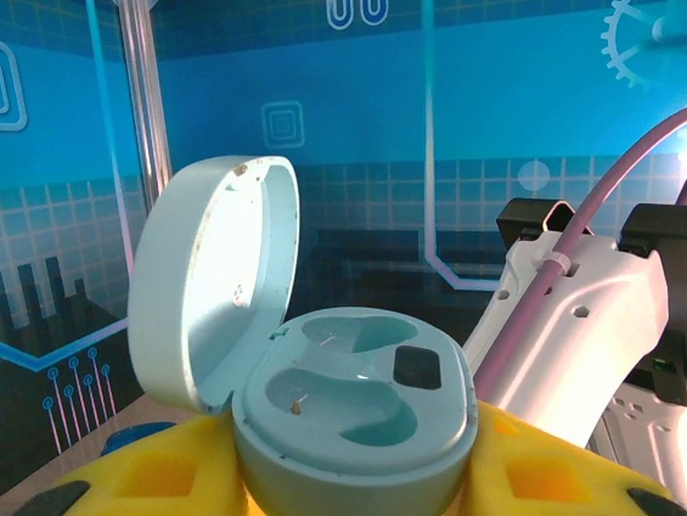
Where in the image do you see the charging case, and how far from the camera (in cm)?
[360, 480], 5.9 cm

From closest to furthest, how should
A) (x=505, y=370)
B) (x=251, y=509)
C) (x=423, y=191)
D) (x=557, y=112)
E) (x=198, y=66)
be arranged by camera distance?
(x=251, y=509), (x=505, y=370), (x=557, y=112), (x=423, y=191), (x=198, y=66)

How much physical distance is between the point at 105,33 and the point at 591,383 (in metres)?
0.877

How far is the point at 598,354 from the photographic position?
18.9cm

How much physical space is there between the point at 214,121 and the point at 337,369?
0.824m

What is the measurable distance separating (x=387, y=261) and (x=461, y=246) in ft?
0.406

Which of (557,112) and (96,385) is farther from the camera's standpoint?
(96,385)

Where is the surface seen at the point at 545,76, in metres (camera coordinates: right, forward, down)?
(0.281, 0.654, -0.253)

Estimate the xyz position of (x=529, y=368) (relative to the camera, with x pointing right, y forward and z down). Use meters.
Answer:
(0.073, 0.184, 0.043)

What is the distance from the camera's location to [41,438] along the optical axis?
692 millimetres

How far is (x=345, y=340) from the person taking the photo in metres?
0.095

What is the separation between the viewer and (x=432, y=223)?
2.469 feet

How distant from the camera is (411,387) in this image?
0.077 m

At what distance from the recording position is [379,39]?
2.331 feet

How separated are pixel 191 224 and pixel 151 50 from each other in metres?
0.896

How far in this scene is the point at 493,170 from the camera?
2.316ft

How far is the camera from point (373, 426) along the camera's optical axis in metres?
0.071

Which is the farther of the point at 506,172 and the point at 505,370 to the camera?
the point at 506,172
